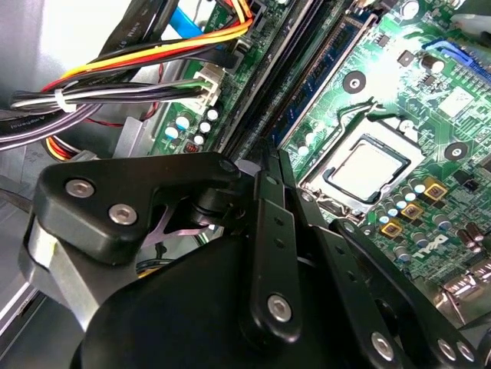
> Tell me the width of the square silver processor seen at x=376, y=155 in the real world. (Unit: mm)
Approximately 58mm.
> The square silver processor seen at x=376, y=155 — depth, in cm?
Approximately 17cm.
